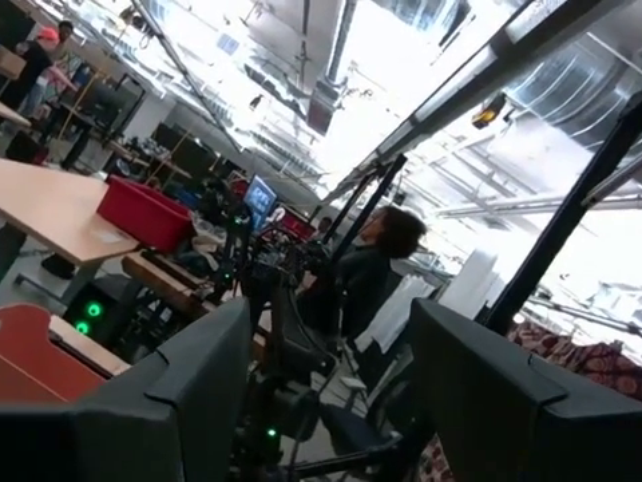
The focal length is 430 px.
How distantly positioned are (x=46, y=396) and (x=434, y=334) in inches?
24.23

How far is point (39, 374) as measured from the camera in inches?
27.86

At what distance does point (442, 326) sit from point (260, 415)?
67.8cm

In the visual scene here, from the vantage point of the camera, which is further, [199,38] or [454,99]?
[199,38]

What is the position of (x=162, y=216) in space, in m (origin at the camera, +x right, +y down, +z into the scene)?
(-0.788, -0.122, 2.107)

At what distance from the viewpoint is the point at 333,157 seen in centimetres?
554.4

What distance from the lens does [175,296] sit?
1.822 metres

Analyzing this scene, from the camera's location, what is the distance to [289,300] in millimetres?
841

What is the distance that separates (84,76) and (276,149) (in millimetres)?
2405

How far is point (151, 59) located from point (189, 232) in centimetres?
400.3

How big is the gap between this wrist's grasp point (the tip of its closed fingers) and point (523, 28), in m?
1.828

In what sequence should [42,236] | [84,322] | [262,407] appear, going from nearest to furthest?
[262,407]
[42,236]
[84,322]

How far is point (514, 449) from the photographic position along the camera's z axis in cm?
6.7

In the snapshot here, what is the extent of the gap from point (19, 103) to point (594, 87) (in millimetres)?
4955

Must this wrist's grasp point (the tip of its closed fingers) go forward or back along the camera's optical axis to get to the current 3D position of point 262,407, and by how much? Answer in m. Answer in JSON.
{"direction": "forward", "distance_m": 0.592}

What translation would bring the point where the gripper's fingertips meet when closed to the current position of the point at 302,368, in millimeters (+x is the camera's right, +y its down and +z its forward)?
(-35, 196, 621)

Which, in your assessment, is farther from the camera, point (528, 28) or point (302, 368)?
point (528, 28)

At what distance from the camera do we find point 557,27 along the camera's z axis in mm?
1444

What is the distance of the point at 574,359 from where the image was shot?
2.910m

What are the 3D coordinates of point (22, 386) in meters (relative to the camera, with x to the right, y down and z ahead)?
(-0.391, 0.190, 0.537)

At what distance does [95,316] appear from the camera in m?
2.171

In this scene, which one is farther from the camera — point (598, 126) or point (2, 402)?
point (598, 126)

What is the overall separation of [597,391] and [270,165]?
5.683 meters

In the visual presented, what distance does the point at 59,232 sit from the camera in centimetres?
153.3

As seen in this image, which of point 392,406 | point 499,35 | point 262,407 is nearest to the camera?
point 262,407

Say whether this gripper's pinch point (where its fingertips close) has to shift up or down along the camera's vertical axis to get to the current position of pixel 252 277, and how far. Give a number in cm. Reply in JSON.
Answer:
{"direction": "down", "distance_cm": 6.1}

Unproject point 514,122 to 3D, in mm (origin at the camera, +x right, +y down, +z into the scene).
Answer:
(1595, -980, 3678)
